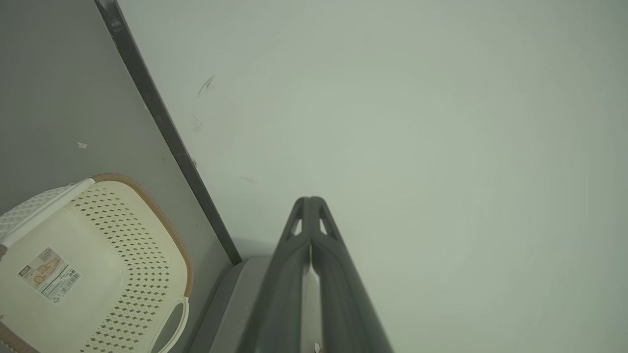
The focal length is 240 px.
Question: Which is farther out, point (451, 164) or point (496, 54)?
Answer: point (451, 164)

